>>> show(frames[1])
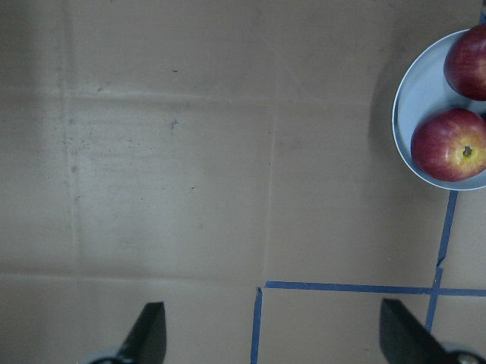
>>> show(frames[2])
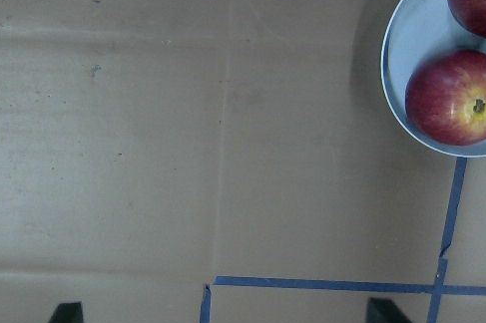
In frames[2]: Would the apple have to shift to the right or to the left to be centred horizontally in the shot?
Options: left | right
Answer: left
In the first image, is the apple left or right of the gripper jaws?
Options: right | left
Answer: right
